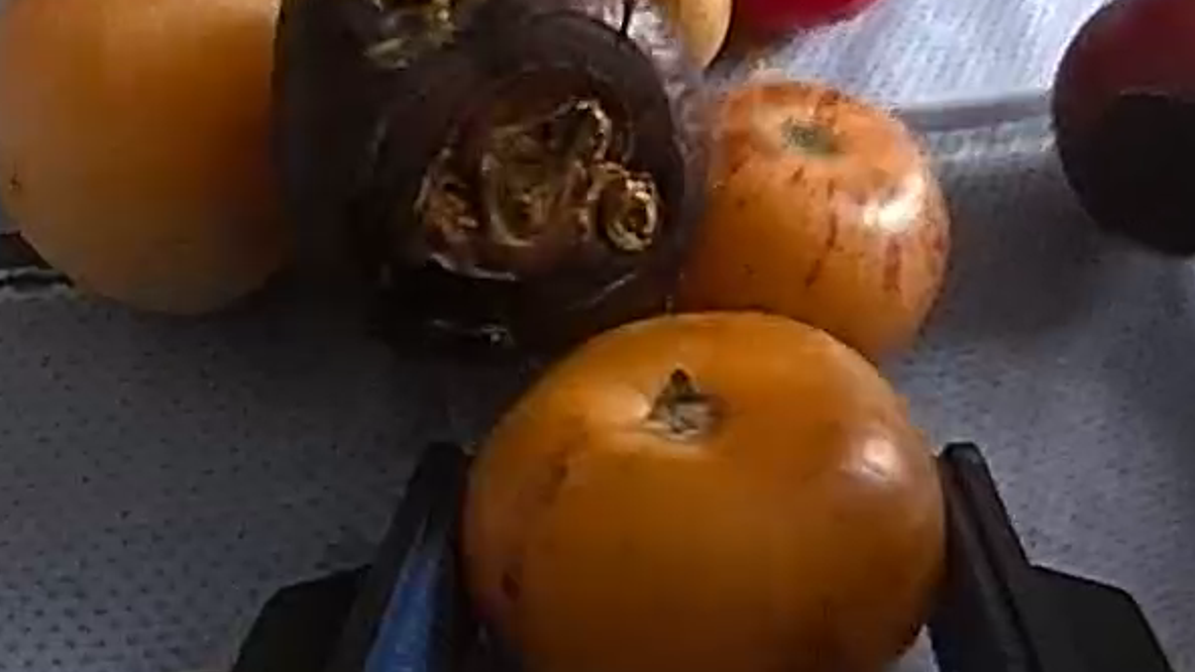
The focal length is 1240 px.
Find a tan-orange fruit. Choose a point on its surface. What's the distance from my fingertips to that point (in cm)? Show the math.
Where the fingertips would meet: pixel (697, 498), depth ≈ 13.1 cm
Tan-orange fruit: pixel (699, 533), depth ≈ 9.8 cm
Forward = object depth - fingertip depth = 9.8 - 13.1 = -3.3 cm
Right of the fingertips ≈ 0.0 cm
Down from the fingertips ≈ -0.6 cm
Straight-line distance = √(forward² + right² + down²) = √((-3.3)² + 0.0² + (-0.6)²) = 3.4 cm
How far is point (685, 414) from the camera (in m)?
0.107
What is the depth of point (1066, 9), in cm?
21.2
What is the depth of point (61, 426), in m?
0.129
